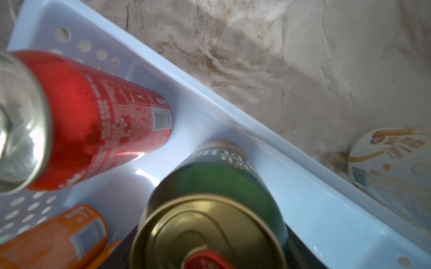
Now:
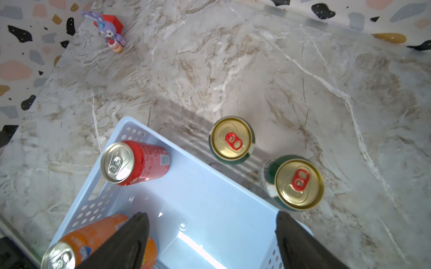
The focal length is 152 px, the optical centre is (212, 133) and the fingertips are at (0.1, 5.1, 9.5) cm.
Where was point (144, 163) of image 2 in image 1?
[101, 130]
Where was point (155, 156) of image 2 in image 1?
[139, 111]
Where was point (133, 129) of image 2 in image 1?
[81, 38]
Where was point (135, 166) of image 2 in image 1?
[58, 145]
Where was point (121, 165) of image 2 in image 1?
[12, 139]
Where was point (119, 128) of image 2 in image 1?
[29, 16]
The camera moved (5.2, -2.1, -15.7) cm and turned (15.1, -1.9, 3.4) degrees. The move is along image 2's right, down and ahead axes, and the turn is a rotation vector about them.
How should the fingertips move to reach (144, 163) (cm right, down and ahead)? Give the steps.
In image 1: (101, 130)
Lens distortion: small
Corrected for the turn = (101, 130) rotated by (-15.1, 1.9, -3.4) degrees = (106, 177)
Disparity in x = 106 - 144 = -38 px
Pixels from centre = 106 - 212 = -106 px
Depth = (focal length * move right - pixels from centre * move ahead) / disparity = (152 * 5.2 - (-106) * (-15.7)) / (-38) = (790.4 - 1664.2) / (-38) = -873.8 / (-38) = 23.0 cm
Right of the camera: about -10.2 cm
Down from the camera: about 4.2 cm
From the fingertips = (right, down, depth) - fingertips = (-10.2, 4.2, 23.0) - (0.1, 5.1, 9.5) = (-10.3, -0.9, 13.5) cm
Between the fingers? no
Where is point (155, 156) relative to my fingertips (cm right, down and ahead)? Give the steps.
In image 1: (139, 111)
Lens distortion: small
Corrected for the turn = (139, 111) rotated by (-15.1, 1.9, -3.4) degrees = (145, 155)
Disparity in x = 145 - 155 = -10 px
Pixels from centre = 145 - 212 = -67 px
Depth = (focal length * move right - pixels from centre * move ahead) / disparity = (152 * 5.2 - (-67) * (-15.7)) / (-10) = (790.4 - 1051.9) / (-10) = -261.5 / (-10) = 26.1 cm
Right of the camera: about -9.8 cm
Down from the camera: about 3.7 cm
From the fingertips = (right, down, depth) - fingertips = (-9.8, 3.7, 26.1) - (0.1, 5.1, 9.5) = (-9.9, -1.4, 16.6) cm
Between the fingers? no
